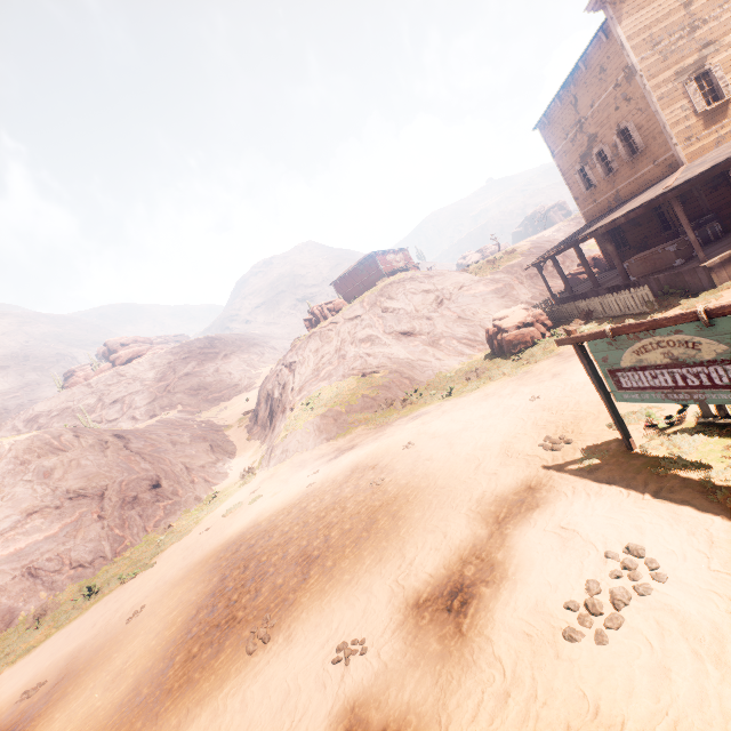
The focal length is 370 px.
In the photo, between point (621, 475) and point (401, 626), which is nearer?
point (401, 626)

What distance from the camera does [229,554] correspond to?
474 inches

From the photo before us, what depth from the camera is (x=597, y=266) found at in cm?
2883

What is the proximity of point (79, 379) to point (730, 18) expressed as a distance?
7811cm

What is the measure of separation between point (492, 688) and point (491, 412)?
8.93 metres

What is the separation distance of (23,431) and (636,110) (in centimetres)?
7281

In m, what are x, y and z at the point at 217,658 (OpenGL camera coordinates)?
(-2.77, -5.50, -6.86)

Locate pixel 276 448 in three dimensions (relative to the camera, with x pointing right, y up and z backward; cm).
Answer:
(-539, -504, -2227)

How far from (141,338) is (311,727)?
72287 mm

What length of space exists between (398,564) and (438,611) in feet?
5.37

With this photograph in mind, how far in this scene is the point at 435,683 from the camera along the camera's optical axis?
4.07m

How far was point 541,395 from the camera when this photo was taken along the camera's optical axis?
11.1m

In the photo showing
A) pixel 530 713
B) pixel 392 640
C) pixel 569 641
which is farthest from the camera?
pixel 392 640

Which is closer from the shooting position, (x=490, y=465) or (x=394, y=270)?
(x=490, y=465)

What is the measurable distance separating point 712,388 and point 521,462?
3.95 metres

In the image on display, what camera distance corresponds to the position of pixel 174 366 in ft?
188

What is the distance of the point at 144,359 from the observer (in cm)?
5872

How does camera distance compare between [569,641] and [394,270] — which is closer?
[569,641]

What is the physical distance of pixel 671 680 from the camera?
120 inches

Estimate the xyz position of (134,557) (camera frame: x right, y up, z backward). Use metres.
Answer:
(-11.72, -9.75, -18.52)

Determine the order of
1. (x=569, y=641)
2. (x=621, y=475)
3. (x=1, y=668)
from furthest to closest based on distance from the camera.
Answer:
(x=1, y=668), (x=621, y=475), (x=569, y=641)

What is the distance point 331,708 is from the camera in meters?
4.49

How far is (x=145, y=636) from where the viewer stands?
936 cm
